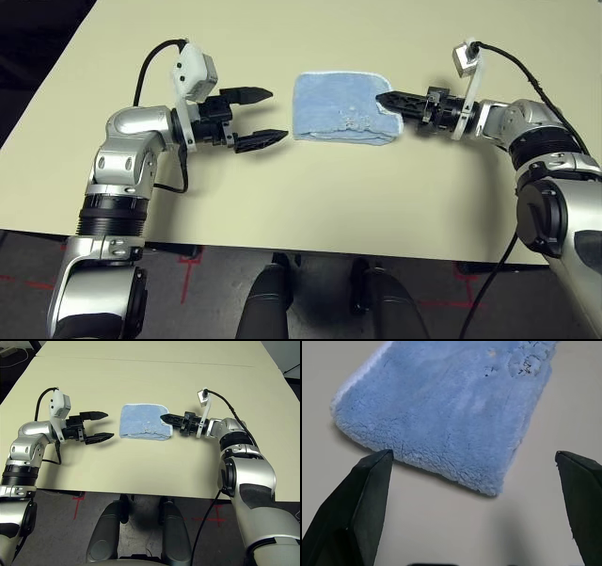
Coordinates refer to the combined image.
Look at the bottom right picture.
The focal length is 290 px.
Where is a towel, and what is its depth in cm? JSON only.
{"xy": [447, 400], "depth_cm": 20.9}
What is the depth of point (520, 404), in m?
0.205
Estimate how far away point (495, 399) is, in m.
0.209
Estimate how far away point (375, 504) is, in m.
0.103
